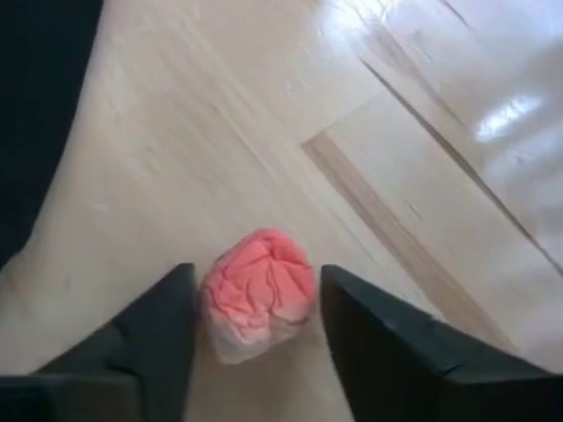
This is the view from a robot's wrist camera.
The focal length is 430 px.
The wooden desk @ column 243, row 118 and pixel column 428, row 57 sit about 8 cm from each other.
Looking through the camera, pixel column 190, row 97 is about 13 cm away.
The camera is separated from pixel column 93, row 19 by 13 cm.
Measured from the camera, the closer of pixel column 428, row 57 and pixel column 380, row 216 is pixel column 380, row 216.
